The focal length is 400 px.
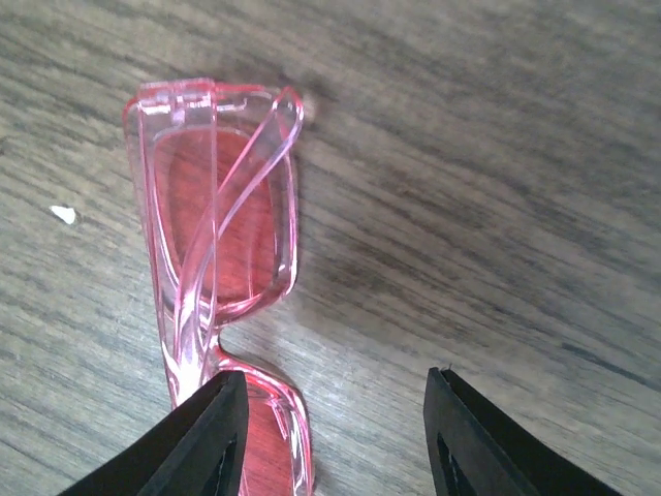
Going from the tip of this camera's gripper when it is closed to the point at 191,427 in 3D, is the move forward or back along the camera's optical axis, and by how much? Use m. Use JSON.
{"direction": "back", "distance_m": 0.028}

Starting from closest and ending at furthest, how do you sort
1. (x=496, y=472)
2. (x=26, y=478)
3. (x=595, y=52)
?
(x=496, y=472) < (x=595, y=52) < (x=26, y=478)

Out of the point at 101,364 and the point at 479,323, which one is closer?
the point at 479,323

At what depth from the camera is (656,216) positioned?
0.100 meters

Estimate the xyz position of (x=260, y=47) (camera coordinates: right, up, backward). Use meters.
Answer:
(-0.018, 0.054, -0.107)

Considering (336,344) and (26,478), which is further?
(26,478)

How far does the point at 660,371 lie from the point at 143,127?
0.158m

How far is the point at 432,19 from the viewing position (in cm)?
10.0

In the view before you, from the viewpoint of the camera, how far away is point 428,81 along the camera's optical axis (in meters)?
0.102

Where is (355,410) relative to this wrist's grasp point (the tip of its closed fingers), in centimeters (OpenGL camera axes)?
(0.7, -1.5, -2.7)

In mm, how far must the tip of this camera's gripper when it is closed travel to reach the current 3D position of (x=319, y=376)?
28

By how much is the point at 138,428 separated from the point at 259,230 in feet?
0.273

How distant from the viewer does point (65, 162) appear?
0.402 feet

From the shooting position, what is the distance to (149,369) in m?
0.131

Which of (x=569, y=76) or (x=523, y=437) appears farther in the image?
(x=569, y=76)

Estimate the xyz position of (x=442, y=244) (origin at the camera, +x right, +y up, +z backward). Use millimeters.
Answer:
(31, 1, -109)

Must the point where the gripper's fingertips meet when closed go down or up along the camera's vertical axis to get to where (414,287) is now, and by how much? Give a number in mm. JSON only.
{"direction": "up", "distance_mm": 23}

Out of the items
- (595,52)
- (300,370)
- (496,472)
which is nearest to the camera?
(496,472)

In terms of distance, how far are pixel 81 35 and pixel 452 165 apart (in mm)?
111

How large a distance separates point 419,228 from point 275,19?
67mm

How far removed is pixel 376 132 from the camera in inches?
4.20

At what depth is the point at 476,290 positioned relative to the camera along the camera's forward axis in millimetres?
110

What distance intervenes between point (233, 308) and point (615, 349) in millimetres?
107

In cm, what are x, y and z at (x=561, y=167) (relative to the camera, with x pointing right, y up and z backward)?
(5.9, 2.0, -10.1)

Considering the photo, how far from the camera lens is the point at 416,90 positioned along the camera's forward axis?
10.3 cm

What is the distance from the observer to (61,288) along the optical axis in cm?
13.1

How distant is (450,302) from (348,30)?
77 mm
